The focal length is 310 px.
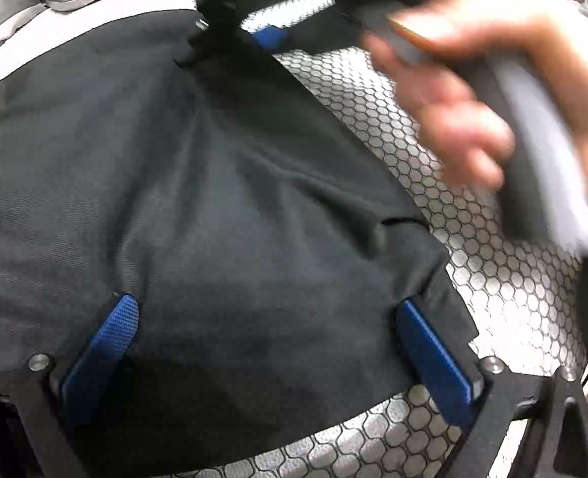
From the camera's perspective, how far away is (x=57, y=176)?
0.450 feet

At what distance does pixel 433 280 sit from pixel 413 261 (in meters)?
0.014

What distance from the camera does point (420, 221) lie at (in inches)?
6.20

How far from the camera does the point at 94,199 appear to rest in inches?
5.32

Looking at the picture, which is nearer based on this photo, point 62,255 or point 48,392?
point 48,392

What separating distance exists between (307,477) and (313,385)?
4.1 cm

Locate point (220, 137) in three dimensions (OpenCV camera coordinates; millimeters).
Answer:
(-44, -60, 177)

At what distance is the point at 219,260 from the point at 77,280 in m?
0.069

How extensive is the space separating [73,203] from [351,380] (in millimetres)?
157

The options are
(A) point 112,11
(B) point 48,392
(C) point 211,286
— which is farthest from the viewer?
(A) point 112,11

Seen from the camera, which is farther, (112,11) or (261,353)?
(112,11)

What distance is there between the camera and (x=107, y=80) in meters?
0.178

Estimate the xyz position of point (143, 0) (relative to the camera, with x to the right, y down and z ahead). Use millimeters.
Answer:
(-244, -393, 363)

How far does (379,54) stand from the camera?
0.343 ft

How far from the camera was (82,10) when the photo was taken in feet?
1.123

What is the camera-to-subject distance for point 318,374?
0.121 meters

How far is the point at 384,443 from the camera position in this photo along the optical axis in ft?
0.356

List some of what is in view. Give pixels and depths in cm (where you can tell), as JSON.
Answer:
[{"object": "honeycomb-pattern mattress", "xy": [503, 275]}, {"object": "pants", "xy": [155, 204], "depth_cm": 14.8}]
